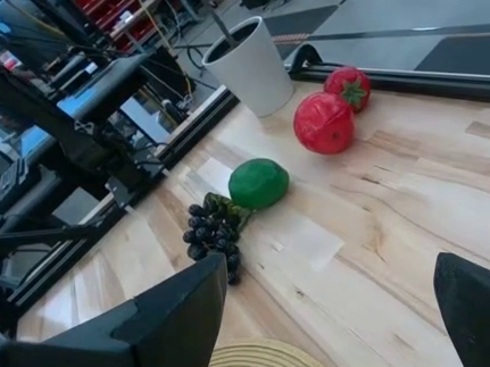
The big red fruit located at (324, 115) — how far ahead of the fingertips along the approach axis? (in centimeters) 38.4 centimeters
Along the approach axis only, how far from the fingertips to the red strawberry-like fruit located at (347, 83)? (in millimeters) 442 millimeters
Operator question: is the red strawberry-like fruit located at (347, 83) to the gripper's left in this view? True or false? false
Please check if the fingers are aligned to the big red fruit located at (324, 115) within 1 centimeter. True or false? false
